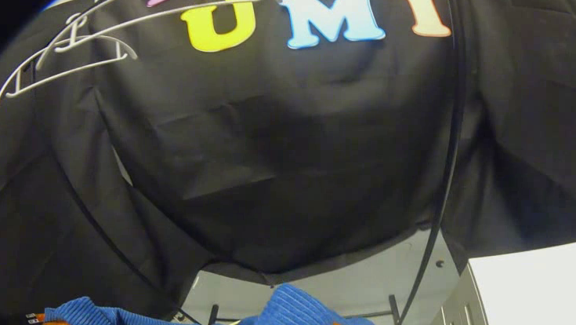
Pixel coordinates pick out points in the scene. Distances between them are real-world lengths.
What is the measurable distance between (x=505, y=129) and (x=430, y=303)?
904 millimetres

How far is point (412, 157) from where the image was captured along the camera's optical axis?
3.145ft

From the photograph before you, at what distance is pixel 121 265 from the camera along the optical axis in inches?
29.62

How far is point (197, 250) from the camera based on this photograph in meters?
1.176

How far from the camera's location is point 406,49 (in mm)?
764

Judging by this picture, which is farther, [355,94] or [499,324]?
[355,94]

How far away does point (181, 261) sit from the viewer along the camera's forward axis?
1.076 metres

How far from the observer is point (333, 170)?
0.958 meters

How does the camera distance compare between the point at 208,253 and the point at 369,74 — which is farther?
the point at 208,253

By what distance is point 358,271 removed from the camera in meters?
1.136

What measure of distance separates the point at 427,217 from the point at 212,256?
1.183 m

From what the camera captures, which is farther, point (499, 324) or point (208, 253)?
point (208, 253)

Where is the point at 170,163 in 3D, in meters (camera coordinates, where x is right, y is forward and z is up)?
(-0.465, 0.921, 0.016)

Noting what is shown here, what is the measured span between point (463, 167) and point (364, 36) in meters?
0.756

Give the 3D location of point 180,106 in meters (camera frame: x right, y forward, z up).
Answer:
(-0.400, 0.859, 0.252)

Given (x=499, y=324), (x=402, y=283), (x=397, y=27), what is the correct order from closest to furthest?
1. (x=499, y=324)
2. (x=397, y=27)
3. (x=402, y=283)

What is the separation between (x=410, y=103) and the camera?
85.2 centimetres

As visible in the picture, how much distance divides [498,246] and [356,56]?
1028 mm

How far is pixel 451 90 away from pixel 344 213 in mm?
758

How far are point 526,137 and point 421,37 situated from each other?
0.556 metres

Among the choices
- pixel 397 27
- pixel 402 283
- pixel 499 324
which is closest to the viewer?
pixel 499 324

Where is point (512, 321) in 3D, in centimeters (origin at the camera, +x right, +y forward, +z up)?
(40.1, 21.7, -29.8)

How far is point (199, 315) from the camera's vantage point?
1.130 metres
